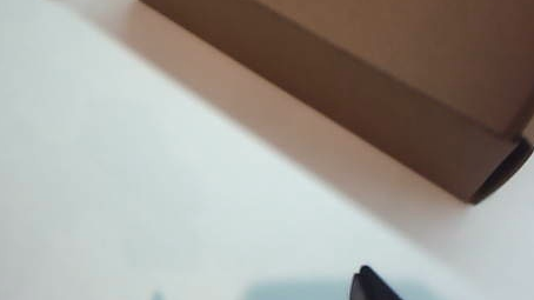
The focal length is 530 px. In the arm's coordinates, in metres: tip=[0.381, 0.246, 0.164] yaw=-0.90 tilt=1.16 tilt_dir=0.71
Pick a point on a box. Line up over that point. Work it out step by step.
Box: at (296, 61)
Spot straight below the gripper: below the image
Gap right in the image ≈ 0.037 m
Gap up in the image ≈ 0.114 m
Image right, in the arm's axes = (cos(yaw), sin(yaw)) = (cos(-0.90), sin(-0.90)) = (0.622, -0.783)
Image up, in the arm's axes = (-sin(yaw), cos(yaw)) = (0.783, 0.622)
Move = gap right × image right + gap up × image up = 0.037 × (0.622, -0.783) + 0.114 × (0.783, 0.622) = (0.112, 0.042) m
Goal = tip + move = (0.381, 0.246) + (0.112, 0.042) = (0.493, 0.288) m
Distance to move = √(0.112² + 0.042²) = 0.120 m
Lined up to begin with (within 0.02 m)? 0.120 ≥ 0.02, so no
